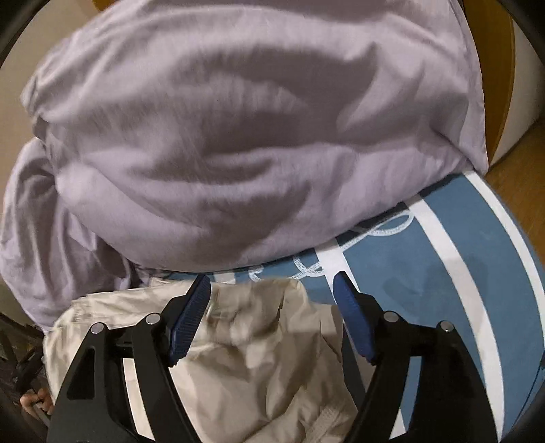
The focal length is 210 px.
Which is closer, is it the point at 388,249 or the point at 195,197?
the point at 195,197

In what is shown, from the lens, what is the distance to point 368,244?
0.216 m

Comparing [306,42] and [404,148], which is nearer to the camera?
[306,42]

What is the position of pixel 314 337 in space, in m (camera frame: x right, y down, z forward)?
(0.034, 0.094, 0.149)

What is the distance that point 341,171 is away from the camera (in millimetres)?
177

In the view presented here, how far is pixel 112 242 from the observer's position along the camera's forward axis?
175mm

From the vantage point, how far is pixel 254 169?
150 millimetres

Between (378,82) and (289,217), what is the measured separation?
0.142 metres

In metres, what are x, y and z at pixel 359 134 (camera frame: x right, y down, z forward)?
(0.077, -0.077, 0.163)

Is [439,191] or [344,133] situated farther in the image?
[439,191]

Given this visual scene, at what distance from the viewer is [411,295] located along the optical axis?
0.557 feet

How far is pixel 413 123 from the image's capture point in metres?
0.156

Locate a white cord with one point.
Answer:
(388, 232)

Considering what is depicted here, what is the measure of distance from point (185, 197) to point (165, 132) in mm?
51

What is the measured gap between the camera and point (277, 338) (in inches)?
6.00

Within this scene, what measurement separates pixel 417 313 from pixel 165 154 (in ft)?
0.851

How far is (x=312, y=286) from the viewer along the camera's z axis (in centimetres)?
21.4

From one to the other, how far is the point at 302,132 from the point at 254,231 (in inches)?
3.72
